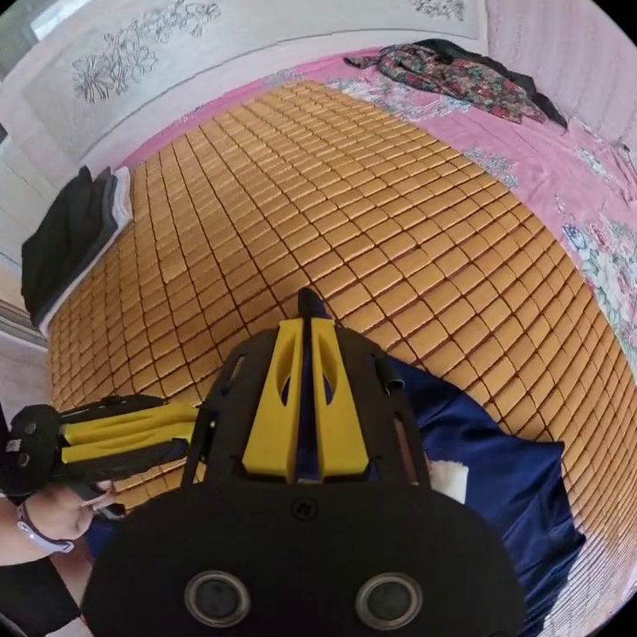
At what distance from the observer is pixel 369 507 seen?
0.142ft

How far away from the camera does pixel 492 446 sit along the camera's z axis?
15.4cm

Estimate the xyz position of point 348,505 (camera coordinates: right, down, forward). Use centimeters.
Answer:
(0.7, 4.2, 4.4)

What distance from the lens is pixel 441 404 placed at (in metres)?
0.173

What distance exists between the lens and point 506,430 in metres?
0.169

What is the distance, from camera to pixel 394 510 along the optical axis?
0.140 ft

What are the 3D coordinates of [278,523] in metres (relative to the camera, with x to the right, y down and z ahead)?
(-0.008, 0.044, 0.040)

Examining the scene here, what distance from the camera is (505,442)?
151 mm

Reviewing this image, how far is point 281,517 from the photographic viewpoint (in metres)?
0.041

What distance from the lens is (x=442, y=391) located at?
179mm

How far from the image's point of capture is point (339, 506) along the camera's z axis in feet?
0.143
